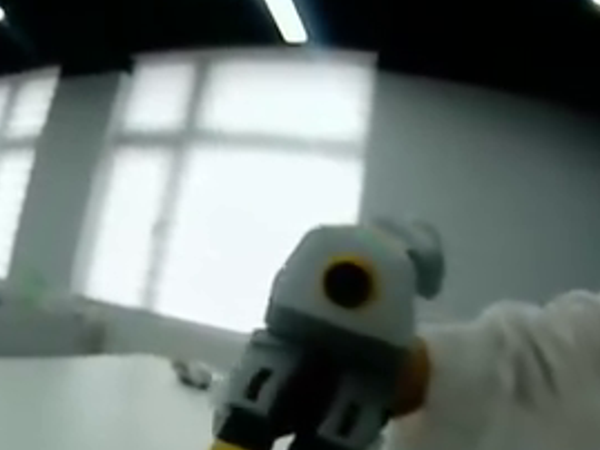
Say the depth of the surface at x=99, y=310. Report lengths in feet. Format: JSON
Answer: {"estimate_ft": 9.0}
How far away from the viewer does the surface at x=168, y=72 sit in feet? Format: JSON
Answer: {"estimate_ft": 9.9}
From the camera, how far is the surface at x=30, y=241 in feet? Format: JSON
Answer: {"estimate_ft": 9.6}
what depth is the surface at x=63, y=255 at
Report lengths in feet. Format: JSON
Answer: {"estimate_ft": 9.3}
how far is the surface at x=43, y=346 from the surface at x=250, y=263 in real life
Report lengths in feet. Format: JSON
Answer: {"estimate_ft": 4.1}
distance camera the surface at x=375, y=63
Report lengths in feet. Format: JSON
Answer: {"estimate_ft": 9.0}
